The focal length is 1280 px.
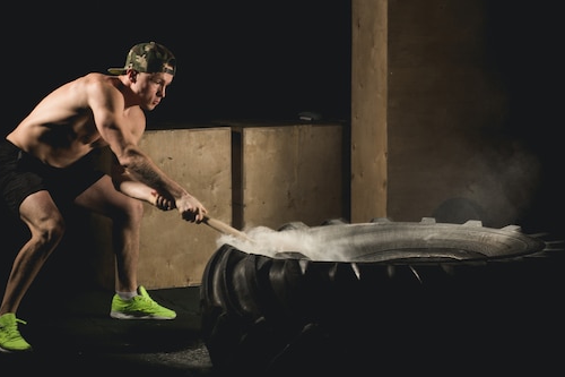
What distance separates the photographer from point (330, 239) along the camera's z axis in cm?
537

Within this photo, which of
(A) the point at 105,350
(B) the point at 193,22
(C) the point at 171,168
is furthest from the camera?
(B) the point at 193,22

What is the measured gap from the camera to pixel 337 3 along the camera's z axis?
8420 millimetres

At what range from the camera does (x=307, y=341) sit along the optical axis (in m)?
4.42

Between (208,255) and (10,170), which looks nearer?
(10,170)

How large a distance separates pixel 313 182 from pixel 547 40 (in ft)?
5.10

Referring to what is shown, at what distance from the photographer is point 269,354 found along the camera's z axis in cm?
455

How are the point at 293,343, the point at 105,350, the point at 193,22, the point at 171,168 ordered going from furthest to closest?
1. the point at 193,22
2. the point at 171,168
3. the point at 105,350
4. the point at 293,343

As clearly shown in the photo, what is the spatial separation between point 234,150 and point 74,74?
1.26 m

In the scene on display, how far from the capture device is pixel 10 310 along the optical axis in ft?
19.0

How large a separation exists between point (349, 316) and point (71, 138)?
2125 millimetres

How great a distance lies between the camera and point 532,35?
6.54 meters

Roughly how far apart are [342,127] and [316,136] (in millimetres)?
162

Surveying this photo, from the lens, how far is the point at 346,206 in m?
7.32

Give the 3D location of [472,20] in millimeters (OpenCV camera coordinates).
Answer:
(983, -863, 6573)

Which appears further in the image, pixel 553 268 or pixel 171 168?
pixel 171 168

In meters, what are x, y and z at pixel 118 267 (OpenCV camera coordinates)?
(-0.82, 0.39, 6.38)

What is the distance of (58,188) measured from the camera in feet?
20.7

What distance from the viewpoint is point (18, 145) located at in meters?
5.99

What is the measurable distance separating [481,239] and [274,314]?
1163mm

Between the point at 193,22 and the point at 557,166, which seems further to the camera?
the point at 193,22

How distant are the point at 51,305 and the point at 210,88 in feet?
7.42

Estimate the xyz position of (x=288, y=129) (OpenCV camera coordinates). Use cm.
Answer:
(3, -33, 712)
